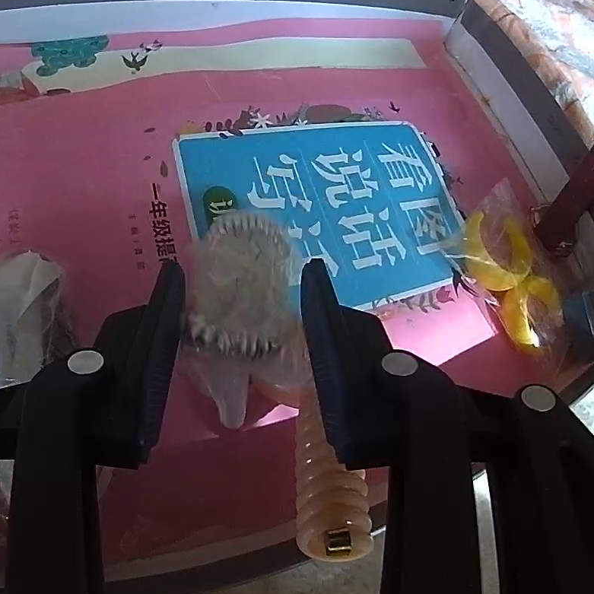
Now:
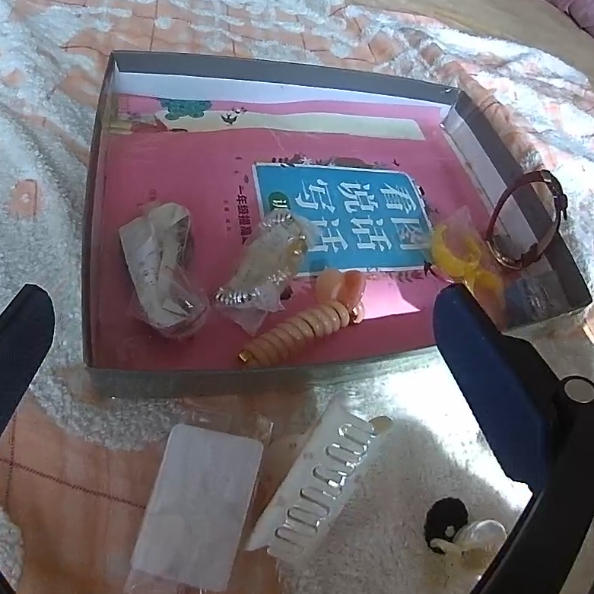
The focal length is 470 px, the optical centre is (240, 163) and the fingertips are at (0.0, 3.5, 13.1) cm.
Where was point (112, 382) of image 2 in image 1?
out of view
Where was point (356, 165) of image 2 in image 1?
[338, 117]
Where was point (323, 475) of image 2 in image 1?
out of view
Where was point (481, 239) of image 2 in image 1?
[528, 226]
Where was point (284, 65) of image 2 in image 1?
out of view
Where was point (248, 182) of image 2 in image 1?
[167, 175]
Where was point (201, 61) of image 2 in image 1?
out of view
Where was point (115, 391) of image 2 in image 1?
out of view
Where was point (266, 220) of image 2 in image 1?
[202, 241]
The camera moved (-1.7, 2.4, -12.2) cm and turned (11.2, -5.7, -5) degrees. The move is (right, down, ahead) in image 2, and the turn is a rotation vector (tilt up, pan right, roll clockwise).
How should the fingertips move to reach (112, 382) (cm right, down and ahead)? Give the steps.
In image 1: out of view, so can't triangulate
Depth by eye ≈ 16.9 cm
Right of the camera ≈ -5.1 cm
Down from the camera ≈ 8.8 cm
From the fingertips = (right, down, depth) - fingertips = (-5.1, 8.8, 16.9) - (0.0, 3.5, 13.1) = (-5.1, 5.3, 3.8) cm
If I closed now, would that point be between the fingertips? no
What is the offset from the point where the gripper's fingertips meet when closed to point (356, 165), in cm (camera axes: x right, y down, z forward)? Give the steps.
In image 1: (338, 117)
Lens distortion: small
Corrected for the turn = (338, 117) rotated by (-11.2, 5.7, 5) degrees = (388, 220)
Shift in y = 220 - 165 = 55 px
Pixels from centre = 220 - 163 = 57 px
Depth = (focal length × move down - pixels from centre × move ahead) / shift = (470 × 2.4 - 57 × (-12.2)) / 55 = (1128 - (-695.4)) / 55 = 1823.4 / 55 = 33.2 cm
Right of the camera ≈ 8.4 cm
Down from the camera ≈ 0.2 cm
From the fingertips = (right, down, depth) - fingertips = (8.4, 0.2, 33.2) - (0.0, 3.5, 13.1) = (8.4, -3.3, 20.1) cm
If I closed now, would that point be between the fingertips? no
